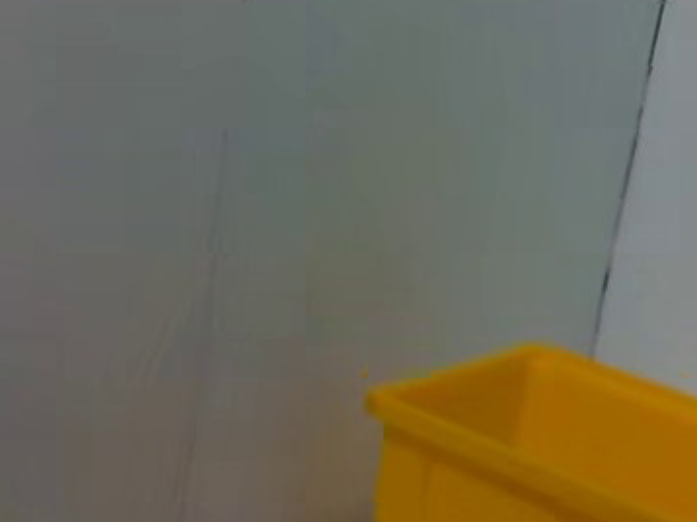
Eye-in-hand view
**Question:** Please verify whether the lens is less than 0.66 m from pixel x=261, y=57.
**Answer:** Yes

**Question:** Please verify whether the lens is less than 0.3 m from pixel x=314, y=219.
**Answer:** No

**Question:** Please verify whether the lens is less than 1 m from pixel x=104, y=86.
**Answer:** Yes

**Question:** Please verify whether the lens is less than 0.25 m from pixel x=678, y=433.
**Answer:** No

**Question:** Please verify whether the lens is less than 0.63 m from pixel x=503, y=521.
**Answer:** Yes

**Question:** Please verify whether the lens is less than 1 m from pixel x=431, y=443.
**Answer:** Yes

